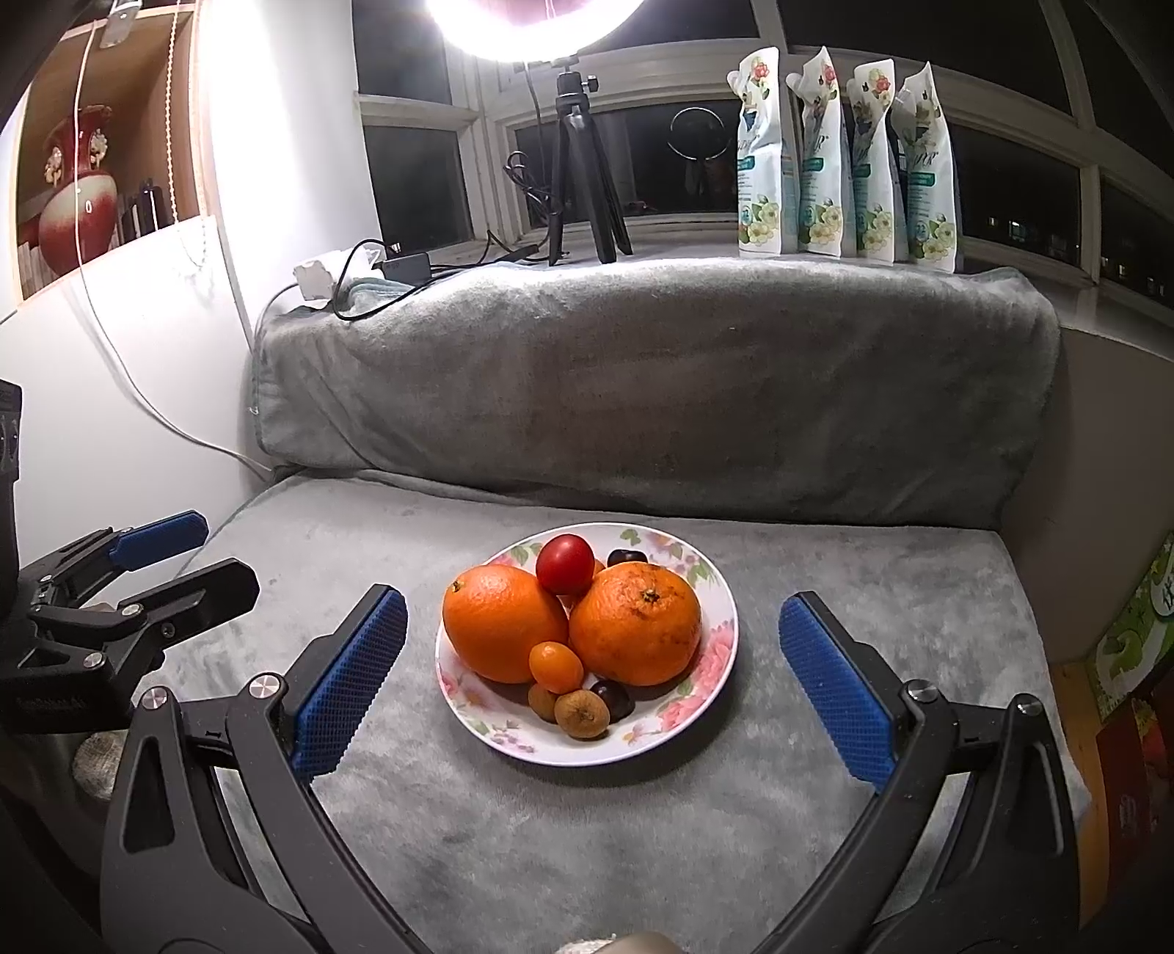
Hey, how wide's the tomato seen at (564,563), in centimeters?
roughly 3.4 cm
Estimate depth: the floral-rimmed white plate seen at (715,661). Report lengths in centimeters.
I'd estimate 22.1 cm.
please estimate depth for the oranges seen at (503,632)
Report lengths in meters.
0.216 m.
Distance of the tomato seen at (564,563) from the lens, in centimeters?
Roughly 23.5 cm from the viewpoint.
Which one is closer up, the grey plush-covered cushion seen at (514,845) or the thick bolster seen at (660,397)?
Going with the grey plush-covered cushion.
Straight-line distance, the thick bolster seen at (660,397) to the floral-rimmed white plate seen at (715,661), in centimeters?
approx 18.6 cm
